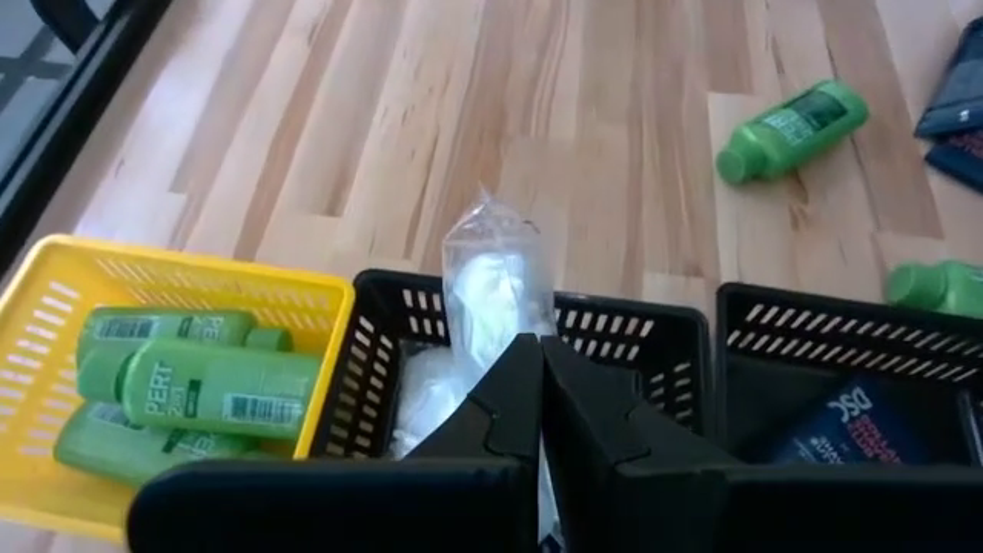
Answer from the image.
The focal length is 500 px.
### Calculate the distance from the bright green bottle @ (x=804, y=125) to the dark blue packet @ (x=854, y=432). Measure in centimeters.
I'd say 17.8 cm.

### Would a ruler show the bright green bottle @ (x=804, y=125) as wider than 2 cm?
Yes.

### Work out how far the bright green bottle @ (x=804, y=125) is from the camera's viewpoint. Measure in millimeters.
295 mm or so.

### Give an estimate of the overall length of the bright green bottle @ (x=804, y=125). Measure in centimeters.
Looks like 9.9 cm.

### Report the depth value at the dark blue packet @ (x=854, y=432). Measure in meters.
The camera is 0.226 m from the dark blue packet @ (x=854, y=432).

